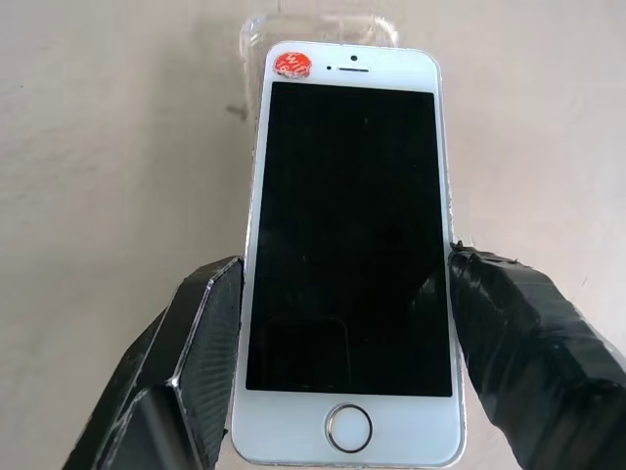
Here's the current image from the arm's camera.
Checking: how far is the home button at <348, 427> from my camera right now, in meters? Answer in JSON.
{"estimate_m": 0.088}
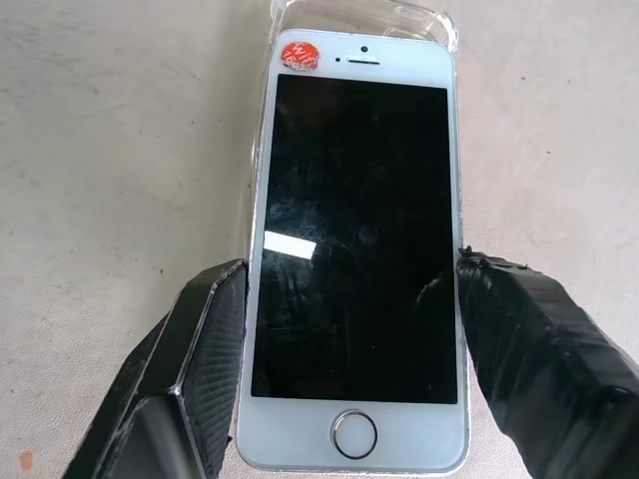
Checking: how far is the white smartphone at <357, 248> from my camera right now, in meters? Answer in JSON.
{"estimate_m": 0.104}
